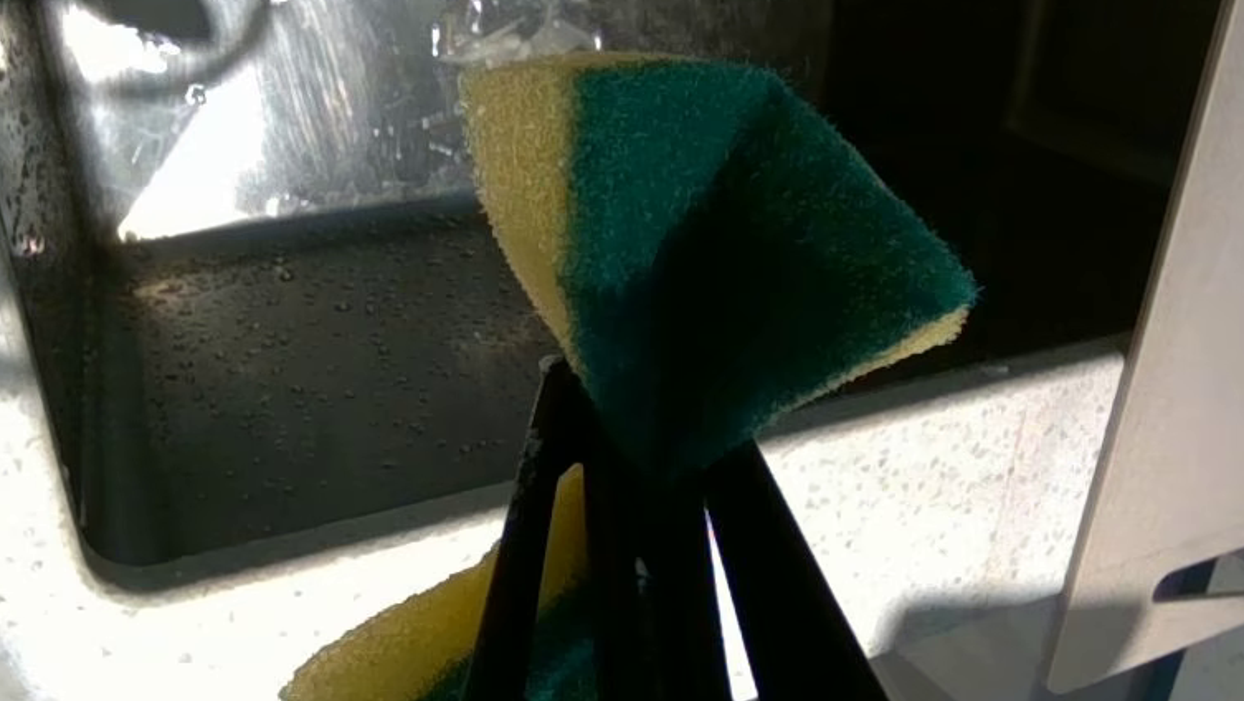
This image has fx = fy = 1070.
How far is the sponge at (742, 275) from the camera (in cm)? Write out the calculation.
Real size ≈ 3.9 cm
Endpoints: (627, 55), (809, 402)
Size in pixels = √((809 − 627)² + (402 − 55)²) = 392 px
Depth = focal length × real size / size in pixels = 1070 × 3.9 / 392 = 10.6 cm
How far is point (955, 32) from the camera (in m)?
0.548
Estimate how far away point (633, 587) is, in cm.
9.7
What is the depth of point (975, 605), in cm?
39.0
